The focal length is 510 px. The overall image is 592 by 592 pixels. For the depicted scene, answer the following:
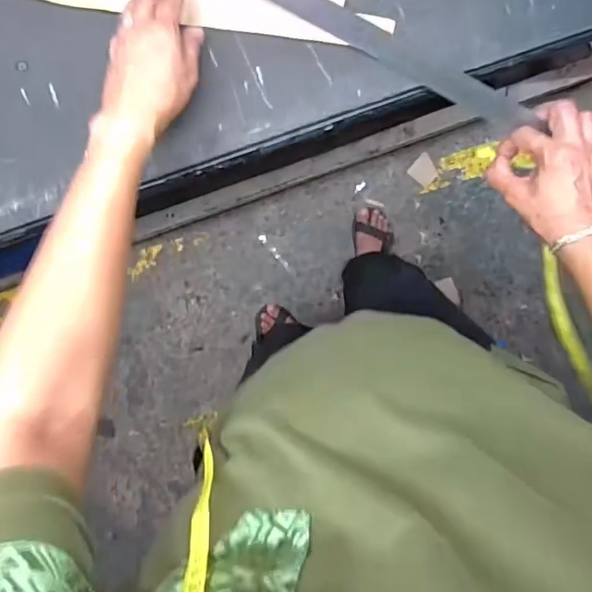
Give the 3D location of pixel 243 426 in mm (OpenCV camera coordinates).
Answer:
(-39, 92, 397)

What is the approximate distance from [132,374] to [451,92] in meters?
1.24

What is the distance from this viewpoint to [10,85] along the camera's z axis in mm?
510

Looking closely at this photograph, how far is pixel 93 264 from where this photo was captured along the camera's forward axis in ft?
1.20

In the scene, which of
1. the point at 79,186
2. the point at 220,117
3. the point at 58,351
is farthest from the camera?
the point at 220,117

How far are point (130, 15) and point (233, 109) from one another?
13.0 centimetres

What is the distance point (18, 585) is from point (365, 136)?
1.10 metres

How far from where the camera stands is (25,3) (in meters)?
0.50

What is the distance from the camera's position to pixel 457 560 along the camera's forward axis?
0.805ft

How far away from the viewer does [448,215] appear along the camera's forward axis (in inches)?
54.10

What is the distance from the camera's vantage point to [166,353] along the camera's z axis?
4.788 ft

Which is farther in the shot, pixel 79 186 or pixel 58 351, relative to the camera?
pixel 79 186

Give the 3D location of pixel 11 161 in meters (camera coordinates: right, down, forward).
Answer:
(-0.305, -0.147, 0.522)

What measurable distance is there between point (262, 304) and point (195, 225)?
28.7 centimetres

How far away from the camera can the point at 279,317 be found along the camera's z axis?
1384 mm

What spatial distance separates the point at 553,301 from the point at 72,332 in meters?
0.49

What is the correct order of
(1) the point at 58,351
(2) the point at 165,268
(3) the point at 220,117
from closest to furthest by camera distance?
(1) the point at 58,351, (3) the point at 220,117, (2) the point at 165,268

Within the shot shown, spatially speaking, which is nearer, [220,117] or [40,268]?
[40,268]

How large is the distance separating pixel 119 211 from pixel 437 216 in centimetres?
113.6

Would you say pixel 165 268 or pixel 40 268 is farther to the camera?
pixel 165 268

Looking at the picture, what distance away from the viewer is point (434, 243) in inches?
54.98

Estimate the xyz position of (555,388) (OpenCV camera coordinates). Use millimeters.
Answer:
(236, 78, 488)

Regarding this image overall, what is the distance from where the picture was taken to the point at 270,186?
1.22 m
